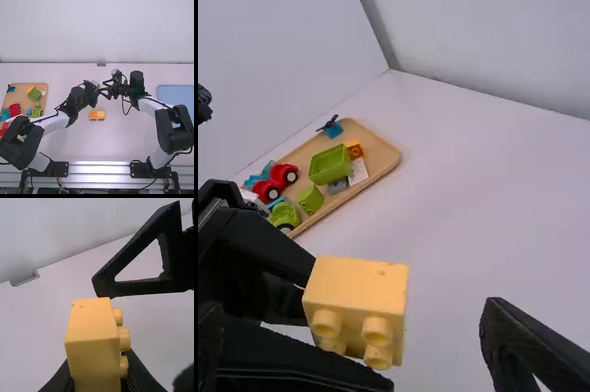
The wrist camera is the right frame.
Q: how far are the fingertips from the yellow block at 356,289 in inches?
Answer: About 0.4 in
